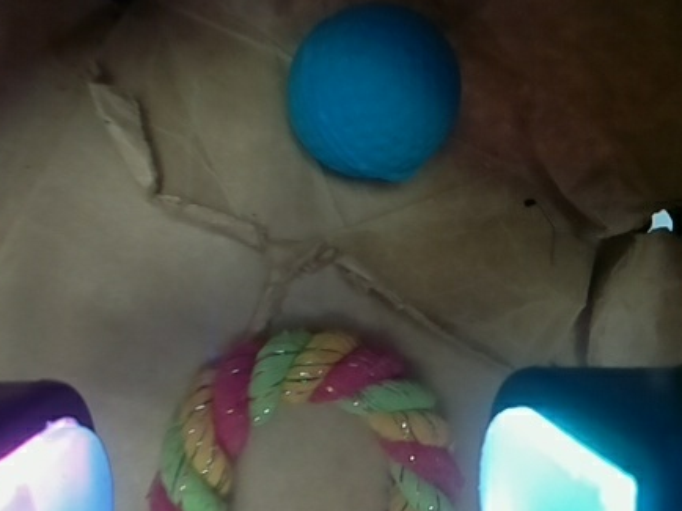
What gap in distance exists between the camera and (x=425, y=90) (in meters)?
0.114

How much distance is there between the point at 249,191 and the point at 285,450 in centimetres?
6.4

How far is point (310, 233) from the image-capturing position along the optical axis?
134mm

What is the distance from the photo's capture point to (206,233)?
0.127m

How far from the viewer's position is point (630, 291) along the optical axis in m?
0.147

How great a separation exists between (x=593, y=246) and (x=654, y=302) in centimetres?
2.3

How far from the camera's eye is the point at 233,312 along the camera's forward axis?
5.02 inches

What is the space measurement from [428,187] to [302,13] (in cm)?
5.8

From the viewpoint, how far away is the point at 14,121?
114 millimetres

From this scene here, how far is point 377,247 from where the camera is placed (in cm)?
13.9

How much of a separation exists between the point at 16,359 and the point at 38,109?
6.0 centimetres

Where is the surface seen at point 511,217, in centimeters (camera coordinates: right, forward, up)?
(4.9, 15.3, 1.1)

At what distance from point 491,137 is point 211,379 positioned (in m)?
0.101

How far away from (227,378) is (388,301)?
0.047 meters

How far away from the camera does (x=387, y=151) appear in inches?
4.64

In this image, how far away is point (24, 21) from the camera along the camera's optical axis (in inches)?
4.38

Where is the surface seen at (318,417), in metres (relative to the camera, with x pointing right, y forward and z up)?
(-0.005, 0.128, -0.040)

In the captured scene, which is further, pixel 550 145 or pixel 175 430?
pixel 550 145

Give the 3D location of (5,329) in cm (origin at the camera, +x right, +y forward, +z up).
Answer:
(-7.8, 11.2, -1.8)
